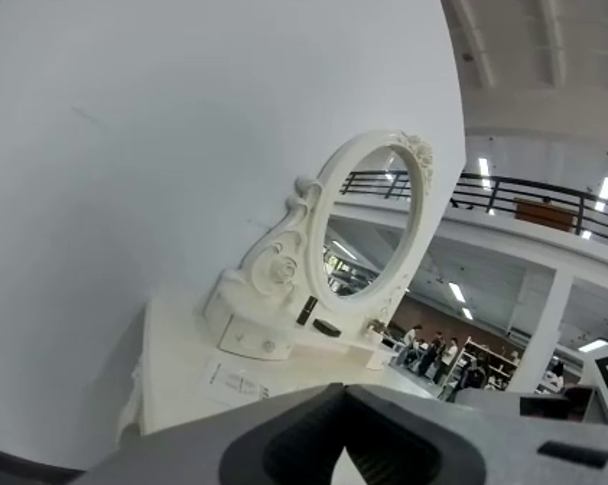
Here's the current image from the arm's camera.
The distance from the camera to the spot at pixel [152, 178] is 39 cm.
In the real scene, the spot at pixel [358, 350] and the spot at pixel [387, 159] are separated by 75 cm, point to point.
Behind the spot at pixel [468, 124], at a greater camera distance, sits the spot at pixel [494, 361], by 74 cm.
